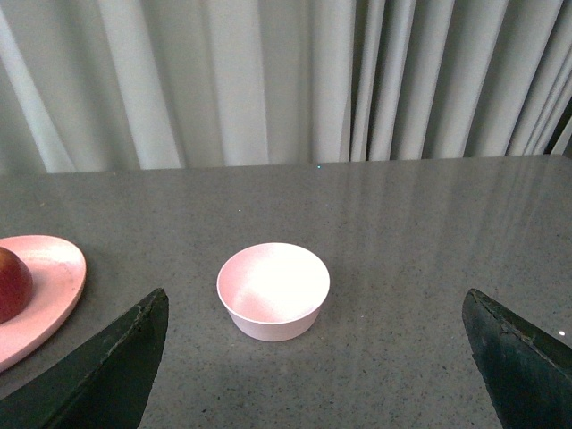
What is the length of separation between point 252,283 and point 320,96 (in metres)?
0.38

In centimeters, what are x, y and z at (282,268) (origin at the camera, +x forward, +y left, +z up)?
(44.2, 0.4, -6.2)

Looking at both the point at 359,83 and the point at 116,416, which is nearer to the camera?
the point at 116,416

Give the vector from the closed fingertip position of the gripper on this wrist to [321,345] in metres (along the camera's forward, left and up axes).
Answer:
(0.262, -0.028, -0.107)

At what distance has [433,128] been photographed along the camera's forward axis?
71.0 centimetres

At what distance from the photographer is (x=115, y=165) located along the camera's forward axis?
0.74 meters

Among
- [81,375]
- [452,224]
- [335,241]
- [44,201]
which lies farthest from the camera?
[44,201]

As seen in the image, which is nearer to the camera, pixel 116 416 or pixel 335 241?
pixel 116 416

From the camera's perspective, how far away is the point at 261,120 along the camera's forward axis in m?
0.67

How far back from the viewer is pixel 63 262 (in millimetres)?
460

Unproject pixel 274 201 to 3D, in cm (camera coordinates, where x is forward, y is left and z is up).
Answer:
(60.8, 2.0, 2.9)

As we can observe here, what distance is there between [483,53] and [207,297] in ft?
1.95

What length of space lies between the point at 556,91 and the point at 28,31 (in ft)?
2.99

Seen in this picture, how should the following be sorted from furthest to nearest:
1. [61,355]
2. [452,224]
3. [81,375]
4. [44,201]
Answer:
[44,201] > [452,224] > [61,355] > [81,375]

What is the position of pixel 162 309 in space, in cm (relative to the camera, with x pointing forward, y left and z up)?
(9.6, 3.4, -2.5)

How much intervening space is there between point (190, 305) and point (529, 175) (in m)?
0.68

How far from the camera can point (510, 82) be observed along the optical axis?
0.65m

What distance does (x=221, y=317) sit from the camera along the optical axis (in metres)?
0.39

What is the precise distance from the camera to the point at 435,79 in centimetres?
62.0

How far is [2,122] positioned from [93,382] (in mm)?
801

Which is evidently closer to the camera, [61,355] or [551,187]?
[61,355]

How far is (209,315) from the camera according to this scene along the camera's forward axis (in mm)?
397

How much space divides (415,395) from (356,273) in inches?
6.58

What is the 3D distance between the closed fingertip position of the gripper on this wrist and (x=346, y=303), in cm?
32.6

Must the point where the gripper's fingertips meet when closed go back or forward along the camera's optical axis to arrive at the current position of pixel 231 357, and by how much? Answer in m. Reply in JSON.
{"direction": "forward", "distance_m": 0.251}

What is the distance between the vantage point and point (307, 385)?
326 mm

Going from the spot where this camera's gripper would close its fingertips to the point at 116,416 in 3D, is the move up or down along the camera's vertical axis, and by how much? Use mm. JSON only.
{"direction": "down", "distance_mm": 20}
